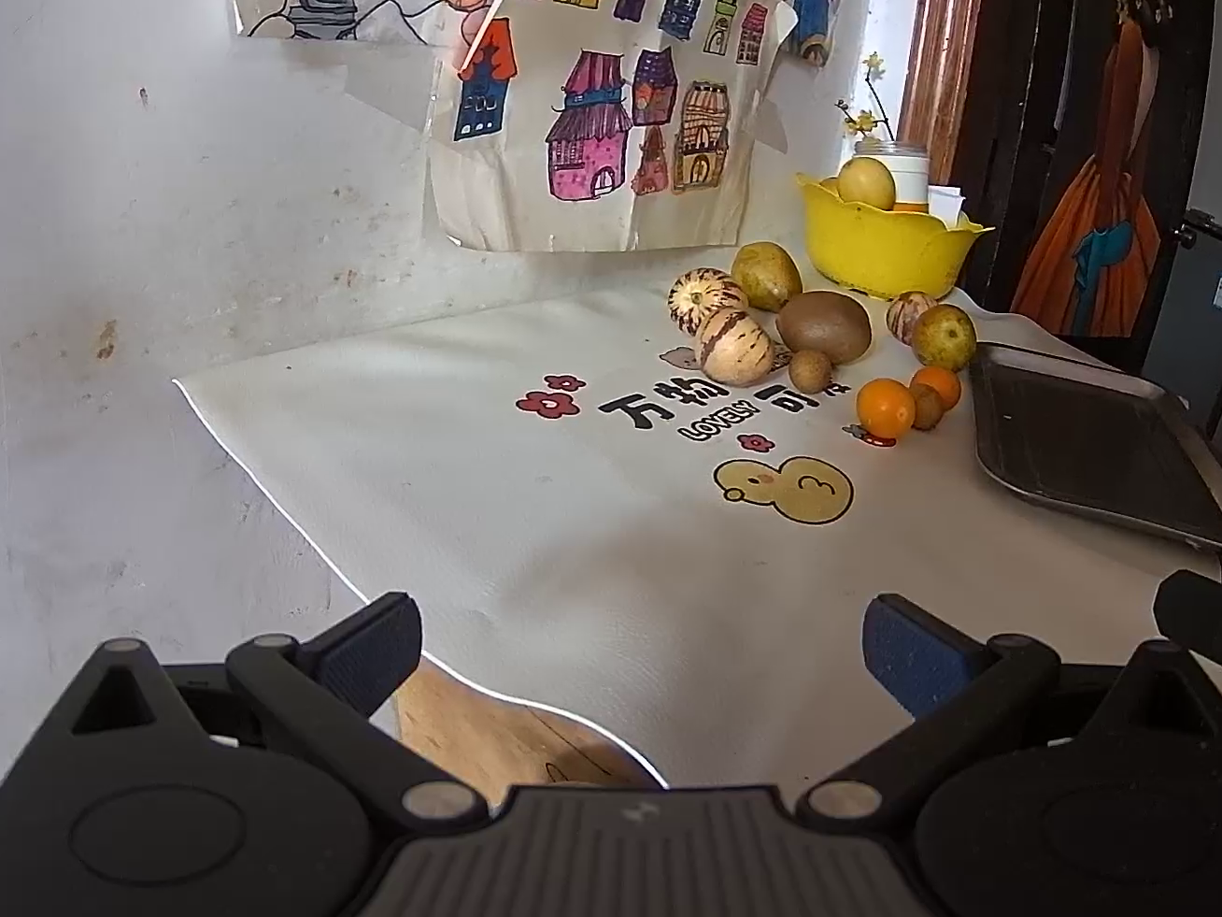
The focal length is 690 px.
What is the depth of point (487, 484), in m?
0.273
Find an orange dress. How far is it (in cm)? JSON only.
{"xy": [1084, 279], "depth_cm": 107.1}
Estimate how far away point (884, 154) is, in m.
0.615
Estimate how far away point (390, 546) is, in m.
0.228
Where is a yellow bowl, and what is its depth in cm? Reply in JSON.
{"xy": [881, 253], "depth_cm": 62.5}
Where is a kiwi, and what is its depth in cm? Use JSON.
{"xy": [819, 321], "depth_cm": 44.5}
